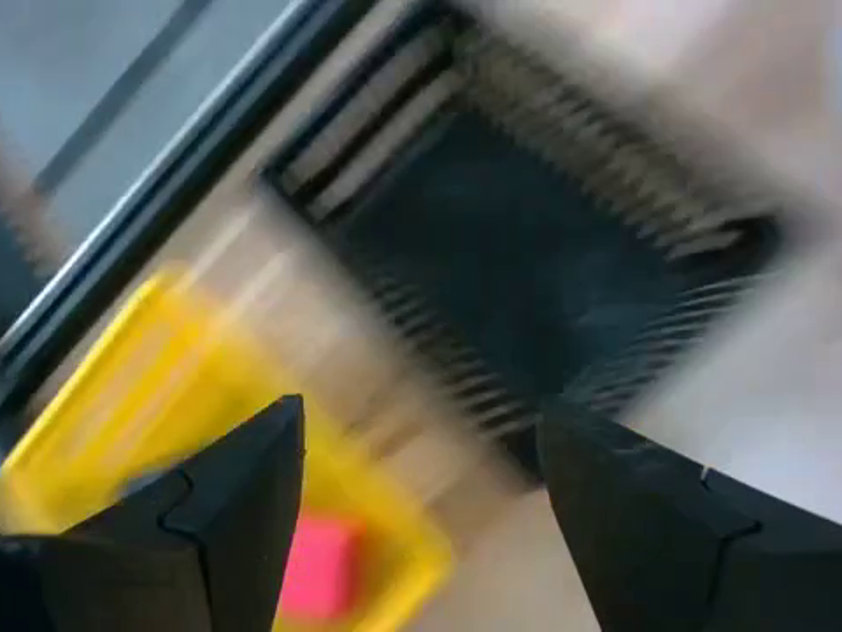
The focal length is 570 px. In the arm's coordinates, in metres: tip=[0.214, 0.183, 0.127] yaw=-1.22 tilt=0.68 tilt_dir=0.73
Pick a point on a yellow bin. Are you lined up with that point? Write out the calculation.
Yellow bin: pixel (139, 438)
Where the gripper would land, going straight down: (490, 452)
Offset right in the picture ≈ -0.161 m
Offset up in the picture ≈ 0.010 m
Picture right, in the arm's axes = (cos(yaw), sin(yaw)) = (cos(-1.22), sin(-1.22)) = (0.344, -0.939)
Picture up, in the arm's axes = (-sin(yaw), cos(yaw)) = (0.939, 0.344)
Move = offset right * picture right + offset up * picture up = -0.161 * (0.344, -0.939) + 0.010 * (0.939, 0.344) = (-0.046, 0.155) m
Goal = tip + move = (0.214, 0.183) + (-0.046, 0.155) = (0.168, 0.338) m
Length of the move = sqrt((-0.046)^2 + 0.155^2) = 0.162 m
Lined up (within 0.02 m)? 0.162 >= 0.02, so no
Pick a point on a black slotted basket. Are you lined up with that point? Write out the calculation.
Black slotted basket: pixel (542, 301)
Where the gripper would land, going straight down: (490, 452)
Offset right in the picture ≈ 0.025 m
Offset up in the picture ≈ 0.060 m
Picture right, in the arm's axes = (cos(yaw), sin(yaw)) = (cos(-1.22), sin(-1.22)) = (0.344, -0.939)
Picture up, in the arm's axes = (-sin(yaw), cos(yaw)) = (0.939, 0.344)
Move = offset right * picture right + offset up * picture up = 0.025 * (0.344, -0.939) + 0.060 * (0.939, 0.344) = (0.065, -0.003) m
Goal = tip + move = (0.214, 0.183) + (0.065, -0.003) = (0.279, 0.180) m
Length of the move = sqrt(0.065^2 + (-0.003)^2) = 0.065 m
Lined up (within 0.02 m)? 0.065 >= 0.02, so no
